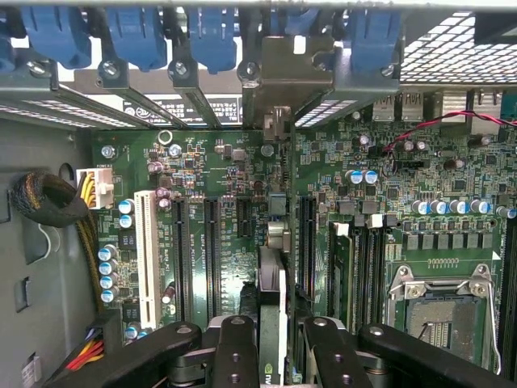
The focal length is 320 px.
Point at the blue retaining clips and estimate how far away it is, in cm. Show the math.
Pixel: (214, 36)
Endpoints: (190, 41), (232, 39)
Apparent size = √((232 − 190)² + (41 − 39)²) = 42 px
Actual size ≈ 1.1 cm
Distance from the camera = focal length × actual size / apparent size = 320 × 1.1 / 42 = 8.4 cm
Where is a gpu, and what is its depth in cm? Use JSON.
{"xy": [272, 316], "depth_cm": 12.5}
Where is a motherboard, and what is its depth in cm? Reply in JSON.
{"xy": [219, 162], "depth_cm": 20.3}
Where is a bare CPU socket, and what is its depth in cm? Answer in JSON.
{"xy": [440, 310], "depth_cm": 21.9}
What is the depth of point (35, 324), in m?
0.156
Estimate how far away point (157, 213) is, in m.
0.203
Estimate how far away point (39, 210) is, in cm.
14.0
